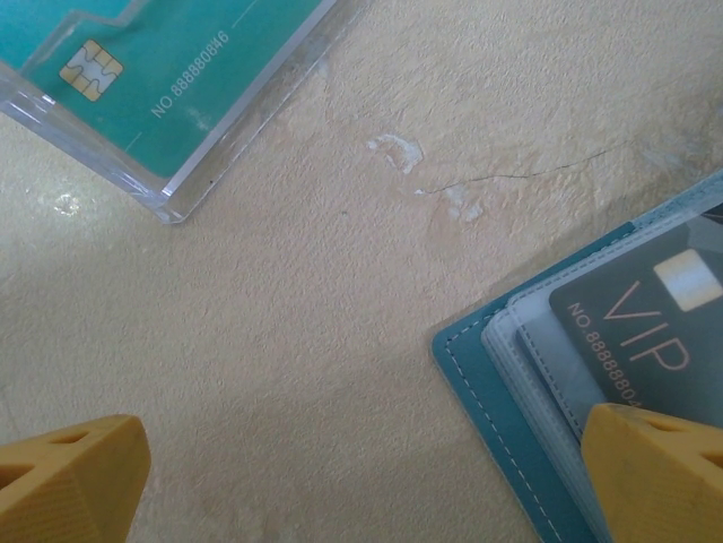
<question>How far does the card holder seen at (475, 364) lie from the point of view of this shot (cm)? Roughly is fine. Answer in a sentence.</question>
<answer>The range from the camera to the card holder seen at (475, 364) is 10 cm.</answer>
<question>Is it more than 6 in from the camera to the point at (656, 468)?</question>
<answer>no</answer>
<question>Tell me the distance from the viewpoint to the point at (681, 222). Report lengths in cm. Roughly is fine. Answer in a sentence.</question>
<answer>Relative to the camera, the point at (681, 222) sits at a depth of 10 cm.</answer>
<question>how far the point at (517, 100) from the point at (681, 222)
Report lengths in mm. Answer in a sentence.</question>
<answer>A string stretched from the point at (517, 100) to the point at (681, 222) would measure 50 mm.</answer>
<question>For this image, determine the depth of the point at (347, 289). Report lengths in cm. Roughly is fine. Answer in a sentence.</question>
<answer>The point at (347, 289) sits 12 cm from the camera.</answer>
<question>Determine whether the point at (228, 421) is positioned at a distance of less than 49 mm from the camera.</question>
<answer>no</answer>
